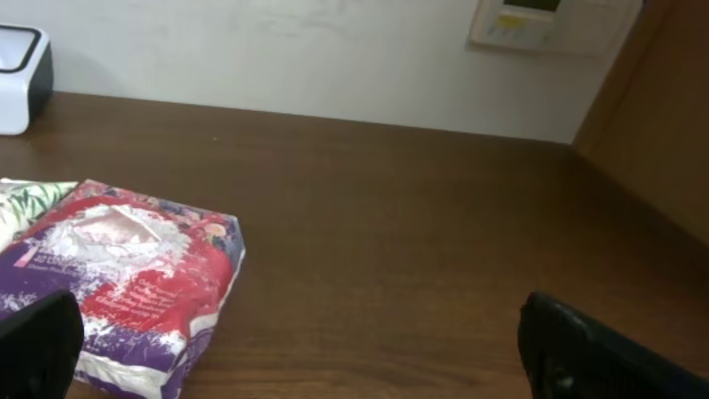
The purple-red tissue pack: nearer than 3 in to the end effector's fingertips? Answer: Nope
